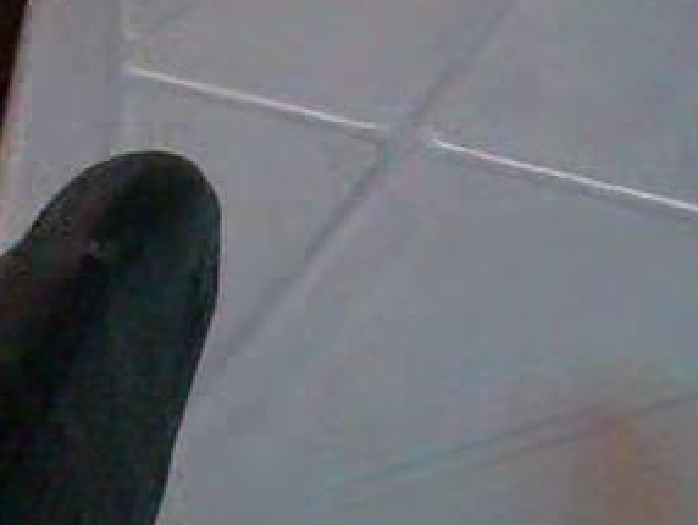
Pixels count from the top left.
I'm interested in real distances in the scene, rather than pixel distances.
> Could you work out the distance between the spot at (638,72) and the spot at (279,325)? Tell me briefly.
~11.4 cm
> Tell me the distance between the camera and the spot at (279,325). Tell me briefly.
Roughly 19.4 cm.
> Depth estimate for the spot at (240,347), please. Answer in a sentence.
Its depth is about 19.1 cm.
> Say the depth of the spot at (433,37). Answer in a sentence.
Its depth is about 27.6 cm.
> How much deeper does the spot at (638,72) sit in the image than the spot at (684,445)? Answer in a sentence.
I'd say 8.6 cm.
> The spot at (540,357) — depth? Tell me briefly.
About 17.4 cm.
